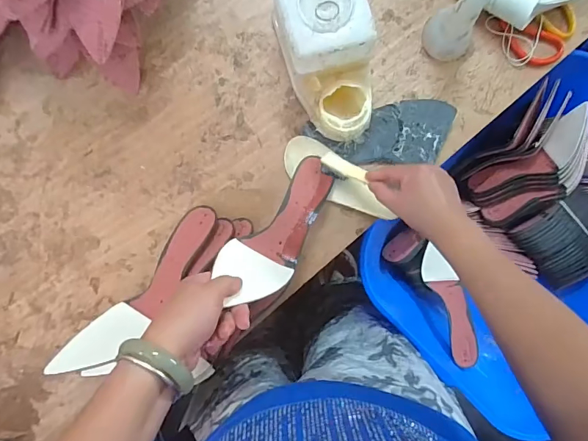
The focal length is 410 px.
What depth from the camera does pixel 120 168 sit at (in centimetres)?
59.5

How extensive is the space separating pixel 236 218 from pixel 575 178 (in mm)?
635

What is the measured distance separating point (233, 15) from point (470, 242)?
0.451 metres

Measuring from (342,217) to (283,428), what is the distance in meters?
0.323

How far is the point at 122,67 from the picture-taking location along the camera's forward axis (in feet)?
1.929

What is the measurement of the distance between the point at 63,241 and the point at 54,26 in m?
0.274

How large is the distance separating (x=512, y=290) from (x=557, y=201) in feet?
1.626

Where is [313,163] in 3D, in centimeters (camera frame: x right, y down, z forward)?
(3.0, -8.1, 56.7)

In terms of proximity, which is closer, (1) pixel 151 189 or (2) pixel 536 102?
(1) pixel 151 189

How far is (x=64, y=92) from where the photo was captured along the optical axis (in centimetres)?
59.7

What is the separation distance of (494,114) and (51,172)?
2.081 feet

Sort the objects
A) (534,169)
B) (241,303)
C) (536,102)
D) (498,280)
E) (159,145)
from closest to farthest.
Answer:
1. (498,280)
2. (241,303)
3. (159,145)
4. (536,102)
5. (534,169)

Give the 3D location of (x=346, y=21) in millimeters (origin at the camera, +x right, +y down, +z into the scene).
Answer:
(62, -231, 458)

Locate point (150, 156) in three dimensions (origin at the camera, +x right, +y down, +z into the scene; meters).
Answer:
(-0.195, -0.090, 0.592)

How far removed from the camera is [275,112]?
585 millimetres

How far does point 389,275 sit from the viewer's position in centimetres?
79.2

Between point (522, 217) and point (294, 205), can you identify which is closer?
point (294, 205)

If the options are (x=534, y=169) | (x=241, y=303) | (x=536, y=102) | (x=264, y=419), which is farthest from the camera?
(x=534, y=169)

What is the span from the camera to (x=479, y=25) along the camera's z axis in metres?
0.567

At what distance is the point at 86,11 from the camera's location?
1.538 feet

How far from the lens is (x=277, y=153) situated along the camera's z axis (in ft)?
1.924

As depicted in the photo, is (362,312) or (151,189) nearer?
(151,189)

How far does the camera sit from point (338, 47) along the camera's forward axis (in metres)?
0.462
